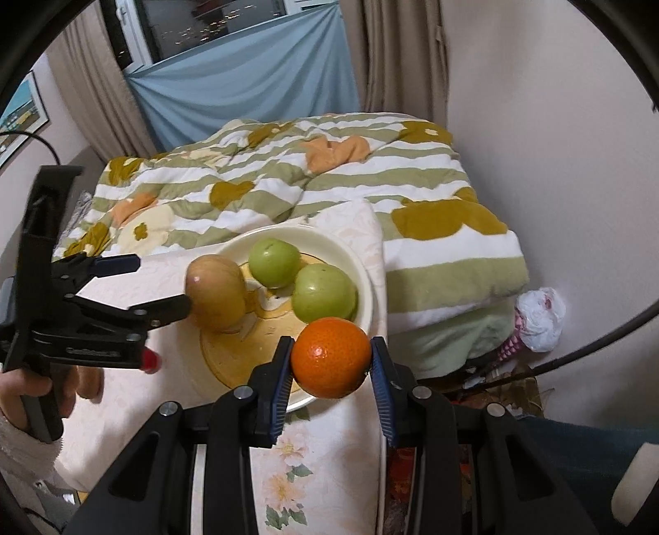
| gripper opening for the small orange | 3.1 centimetres |
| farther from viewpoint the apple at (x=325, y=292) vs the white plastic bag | the white plastic bag |
